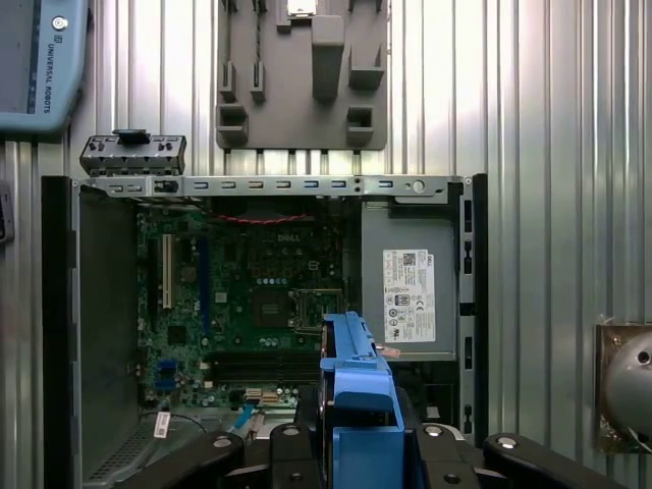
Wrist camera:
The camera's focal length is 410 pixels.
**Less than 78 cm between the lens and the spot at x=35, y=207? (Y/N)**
Y

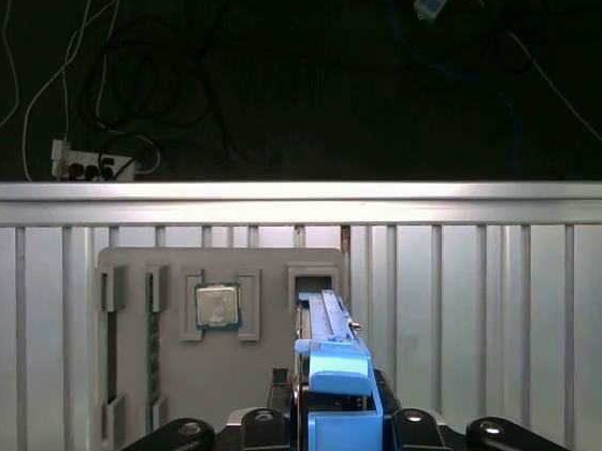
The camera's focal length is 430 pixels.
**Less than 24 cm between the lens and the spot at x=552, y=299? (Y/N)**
N

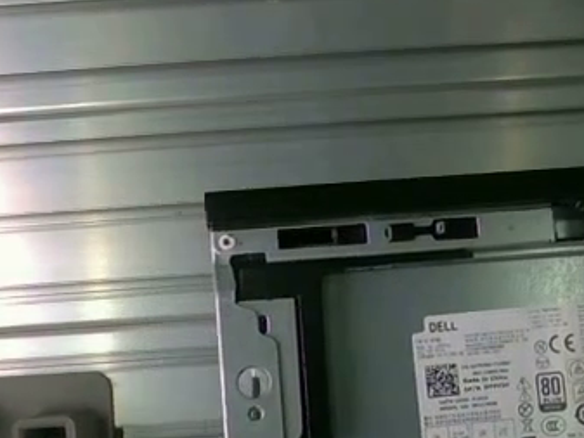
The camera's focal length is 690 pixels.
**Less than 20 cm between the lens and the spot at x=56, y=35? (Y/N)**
N

